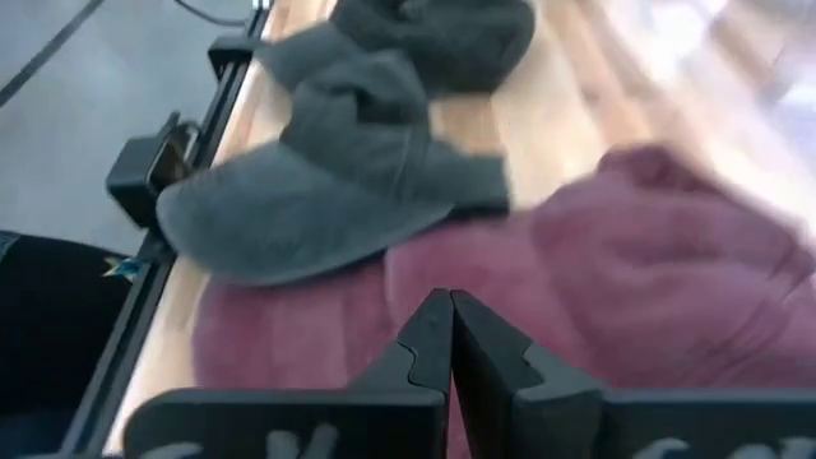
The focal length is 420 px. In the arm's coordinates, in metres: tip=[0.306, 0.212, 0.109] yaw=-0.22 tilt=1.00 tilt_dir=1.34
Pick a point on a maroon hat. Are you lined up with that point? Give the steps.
Maroon hat: pixel (663, 255)
Going straight down, the gripper lands at: (426, 417)
Offset right in the image ≈ 0.106 m
Offset up in the image ≈ 0.053 m
Image right, in the arm's axes = (cos(yaw), sin(yaw)) = (cos(-0.22), sin(-0.22)) = (0.976, -0.218)
Image up, in the arm's axes = (-sin(yaw), cos(yaw)) = (0.218, 0.976)
Move = offset right × image right + offset up × image up = 0.106 × (0.976, -0.218) + 0.053 × (0.218, 0.976) = (0.115, 0.029) m
New position = tip + move = (0.306, 0.212) + (0.115, 0.029) = (0.421, 0.241) m
Distance to move = √(0.115² + 0.029²) = 0.119 m
Lined up (within 0.02 m)? 0.119 ≥ 0.02, so no
